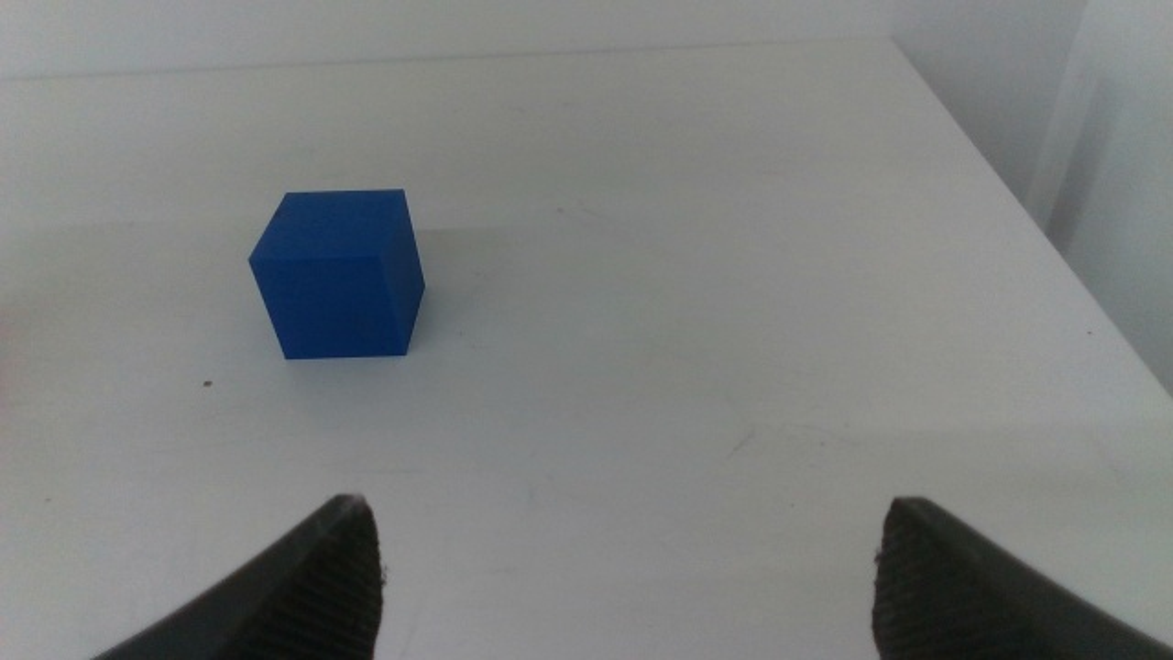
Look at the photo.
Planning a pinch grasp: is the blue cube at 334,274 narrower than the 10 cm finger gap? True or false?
true

